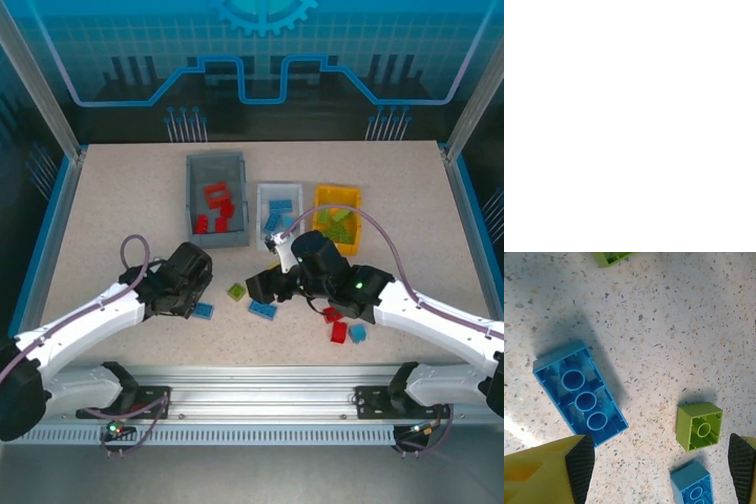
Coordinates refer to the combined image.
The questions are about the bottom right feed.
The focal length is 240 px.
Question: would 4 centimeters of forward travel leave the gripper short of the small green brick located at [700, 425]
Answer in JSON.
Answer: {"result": true}

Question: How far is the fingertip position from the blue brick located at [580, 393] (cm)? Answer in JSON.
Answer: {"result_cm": 6.8}

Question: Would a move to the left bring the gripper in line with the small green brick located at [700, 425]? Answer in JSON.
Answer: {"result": false}

